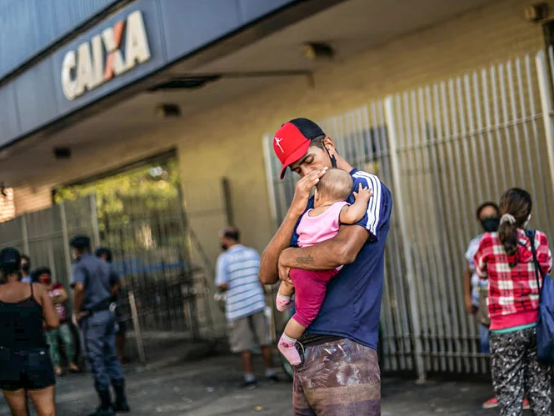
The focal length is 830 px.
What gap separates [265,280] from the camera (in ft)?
12.7

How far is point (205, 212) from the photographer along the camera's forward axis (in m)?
14.8

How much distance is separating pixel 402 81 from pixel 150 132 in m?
6.94

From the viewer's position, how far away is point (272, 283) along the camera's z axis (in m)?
3.90

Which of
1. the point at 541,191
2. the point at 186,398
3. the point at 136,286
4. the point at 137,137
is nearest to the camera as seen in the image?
the point at 541,191

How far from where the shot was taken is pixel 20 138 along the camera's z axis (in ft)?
45.6

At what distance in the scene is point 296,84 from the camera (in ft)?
41.3

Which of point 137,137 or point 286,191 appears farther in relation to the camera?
point 137,137

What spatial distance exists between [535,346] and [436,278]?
308cm

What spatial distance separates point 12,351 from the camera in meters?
6.47

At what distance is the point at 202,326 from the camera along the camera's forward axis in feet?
47.5

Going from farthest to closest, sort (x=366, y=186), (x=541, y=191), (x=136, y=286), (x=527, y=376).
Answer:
1. (x=136, y=286)
2. (x=541, y=191)
3. (x=527, y=376)
4. (x=366, y=186)

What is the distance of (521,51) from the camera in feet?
29.3

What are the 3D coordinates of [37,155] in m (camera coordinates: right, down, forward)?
(-4.88, -1.07, 17.02)

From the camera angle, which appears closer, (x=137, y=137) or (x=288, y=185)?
(x=288, y=185)

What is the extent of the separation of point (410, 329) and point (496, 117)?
2603mm

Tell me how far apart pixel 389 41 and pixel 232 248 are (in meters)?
3.33

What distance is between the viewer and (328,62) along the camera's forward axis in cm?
1162

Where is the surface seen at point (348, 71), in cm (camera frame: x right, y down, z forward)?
(99, -189, 1149)

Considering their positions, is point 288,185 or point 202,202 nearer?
point 288,185

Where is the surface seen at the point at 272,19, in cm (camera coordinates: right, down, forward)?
(-5, -202, 893)

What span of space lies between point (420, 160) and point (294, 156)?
5398 mm

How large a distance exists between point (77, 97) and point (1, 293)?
6297mm
